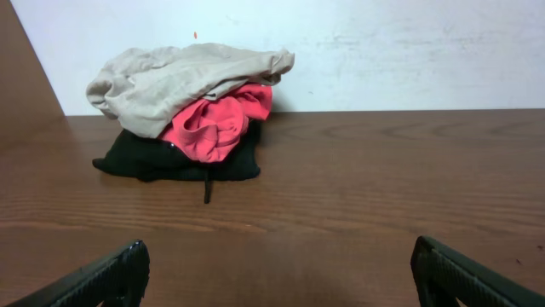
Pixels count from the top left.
Q1. The white wall at column 384, row 51 — depth (inches)? Round it. Spell it out.
A1. twenty-one inches

Q2. Which one is closer up, point column 423, row 25 or point column 155, row 215?
A2. point column 155, row 215

Q3. Is point column 263, row 79 further away from the camera than point column 365, row 104? Reply YES or NO.
A3. NO

Q4. If you measured straight from point column 343, row 159 to the white wall at column 384, row 51 with a ruler, what would you get (inches)? Round it. Spell it out.
A4. ten inches

Q5. Please determine whether point column 343, row 159 is closer to the camera than point column 329, row 248. Reply YES or NO.
A5. NO

Q6. the depth at point column 442, row 179 (inches)? Round it. Spell it out.
A6. sixteen inches

Q7. What's the 3D distance point column 442, row 179 to point column 155, row 215 (inches)? Round it. Spell it out.
A7. sixteen inches

